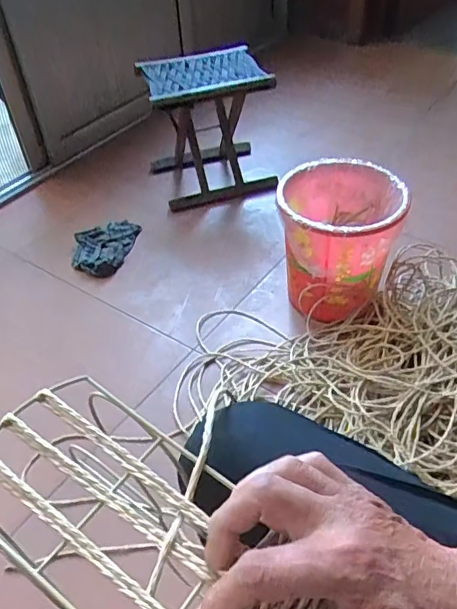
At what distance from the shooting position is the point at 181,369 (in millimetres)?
1043

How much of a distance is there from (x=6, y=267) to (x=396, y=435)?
969 mm

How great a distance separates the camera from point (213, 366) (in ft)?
3.421

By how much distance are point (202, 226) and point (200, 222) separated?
0.57 inches

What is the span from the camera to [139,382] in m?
1.005

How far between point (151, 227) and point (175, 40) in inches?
22.64

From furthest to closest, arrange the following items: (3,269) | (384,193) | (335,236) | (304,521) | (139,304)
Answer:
(3,269), (139,304), (384,193), (335,236), (304,521)

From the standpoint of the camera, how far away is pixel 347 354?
0.982 meters

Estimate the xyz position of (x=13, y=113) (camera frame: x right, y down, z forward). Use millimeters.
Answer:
(-576, -511, 1422)

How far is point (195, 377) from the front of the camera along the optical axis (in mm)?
1030

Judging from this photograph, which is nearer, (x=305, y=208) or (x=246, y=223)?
(x=305, y=208)

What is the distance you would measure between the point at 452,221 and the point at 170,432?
100.9cm

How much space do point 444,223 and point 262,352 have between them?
0.750 metres

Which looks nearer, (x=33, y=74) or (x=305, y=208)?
(x=305, y=208)

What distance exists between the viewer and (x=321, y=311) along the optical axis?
110.2 cm

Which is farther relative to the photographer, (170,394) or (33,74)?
(33,74)

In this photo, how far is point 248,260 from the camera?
1.313 metres

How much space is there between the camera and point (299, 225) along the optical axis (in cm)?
95.2

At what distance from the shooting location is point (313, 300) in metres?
1.068

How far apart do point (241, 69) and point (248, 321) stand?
0.602 m

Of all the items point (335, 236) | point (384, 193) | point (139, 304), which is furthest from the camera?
point (139, 304)

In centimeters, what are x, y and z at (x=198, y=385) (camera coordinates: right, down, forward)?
(-5.8, 15.6, 101.3)

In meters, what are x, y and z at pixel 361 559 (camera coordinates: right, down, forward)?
(0.065, 0.125, 0.257)
